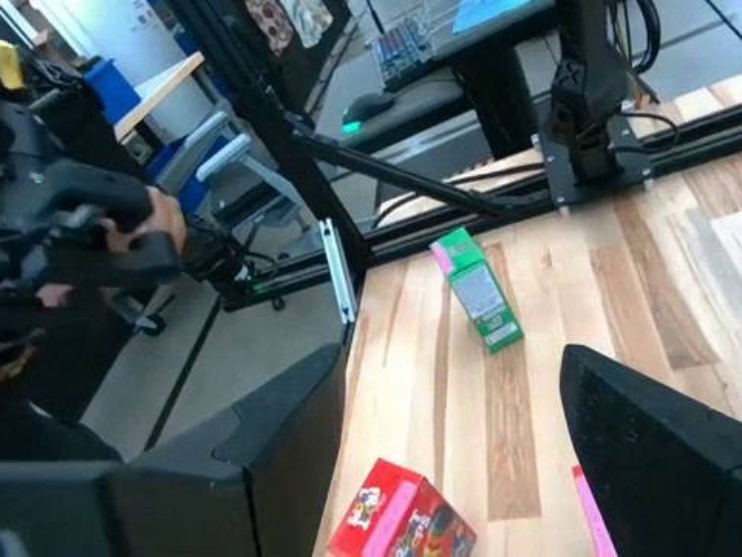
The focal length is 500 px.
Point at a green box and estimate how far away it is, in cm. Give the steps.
Pixel: (459, 256)
Opposite edges: (448, 235), (508, 344)
Size in pixels = √((508 − 448)² + (344 − 235)²) = 124 px
Actual size ≈ 13.6 cm
Distance from the camera = focal length × actual size / size in pixels = 500 × 13.6 / 124 = 54.8 cm
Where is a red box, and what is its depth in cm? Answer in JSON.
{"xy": [401, 523], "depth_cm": 33.9}
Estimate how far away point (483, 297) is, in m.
0.514
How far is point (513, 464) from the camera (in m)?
0.456
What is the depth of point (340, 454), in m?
0.553
